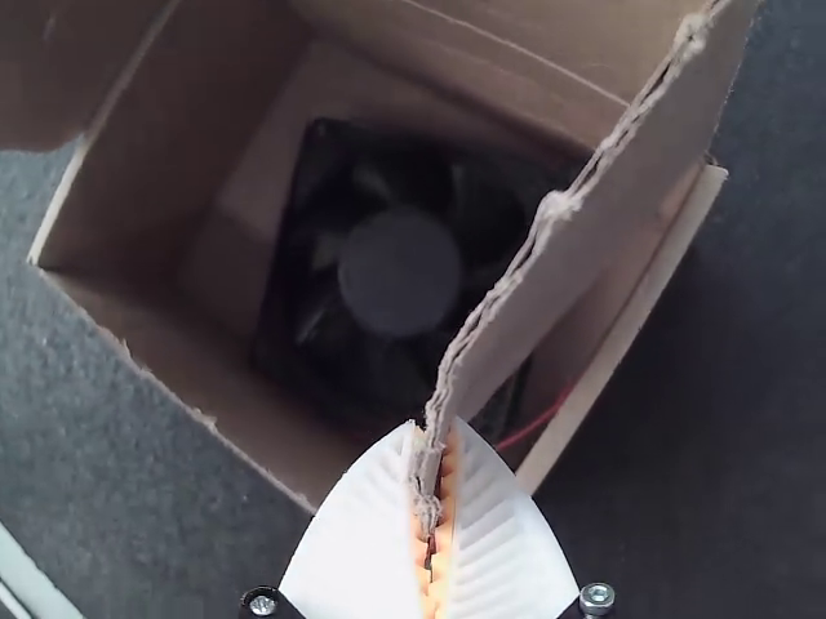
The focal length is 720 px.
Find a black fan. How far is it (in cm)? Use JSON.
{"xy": [387, 277], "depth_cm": 22.4}
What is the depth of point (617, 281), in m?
0.241
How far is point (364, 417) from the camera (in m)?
0.244
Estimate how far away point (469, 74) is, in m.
0.217
